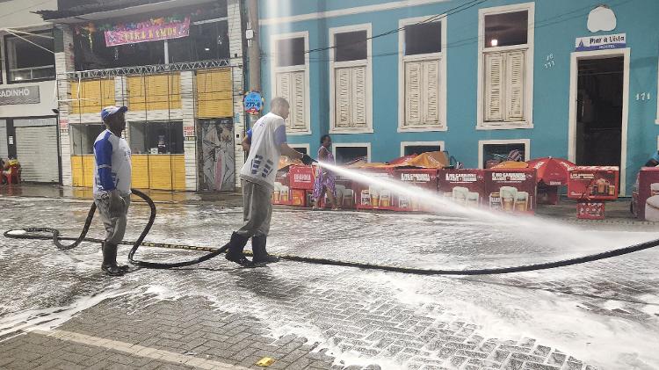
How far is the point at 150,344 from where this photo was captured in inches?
161

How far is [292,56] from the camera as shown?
18.3 metres

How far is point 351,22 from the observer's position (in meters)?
17.0

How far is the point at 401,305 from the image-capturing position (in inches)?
195

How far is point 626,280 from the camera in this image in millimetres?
5730

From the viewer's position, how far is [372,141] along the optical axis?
56.2 feet

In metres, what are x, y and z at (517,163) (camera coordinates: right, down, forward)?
(4.34, -0.49, 12.27)

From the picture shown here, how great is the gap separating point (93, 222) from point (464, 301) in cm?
905

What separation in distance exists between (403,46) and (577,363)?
1389cm

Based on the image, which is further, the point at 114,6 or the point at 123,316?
the point at 114,6

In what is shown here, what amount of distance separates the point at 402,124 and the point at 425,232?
772 centimetres

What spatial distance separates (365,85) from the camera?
17.1 m

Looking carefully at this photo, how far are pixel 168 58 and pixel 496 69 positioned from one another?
1266 centimetres

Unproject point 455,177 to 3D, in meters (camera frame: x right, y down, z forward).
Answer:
(2.85, -0.16, 12.04)

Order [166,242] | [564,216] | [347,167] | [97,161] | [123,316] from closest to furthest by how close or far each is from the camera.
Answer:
[123,316] → [97,161] → [166,242] → [564,216] → [347,167]

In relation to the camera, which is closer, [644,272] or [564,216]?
[644,272]

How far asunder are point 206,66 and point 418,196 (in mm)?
10779

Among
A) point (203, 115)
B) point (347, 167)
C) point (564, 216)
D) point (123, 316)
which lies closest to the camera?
point (123, 316)

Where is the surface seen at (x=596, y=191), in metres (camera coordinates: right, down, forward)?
(5.33, 0.12, 10.66)

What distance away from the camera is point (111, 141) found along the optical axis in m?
6.04

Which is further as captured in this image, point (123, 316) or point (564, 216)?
point (564, 216)

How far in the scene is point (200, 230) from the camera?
9961 millimetres

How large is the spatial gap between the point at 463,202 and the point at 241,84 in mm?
10159
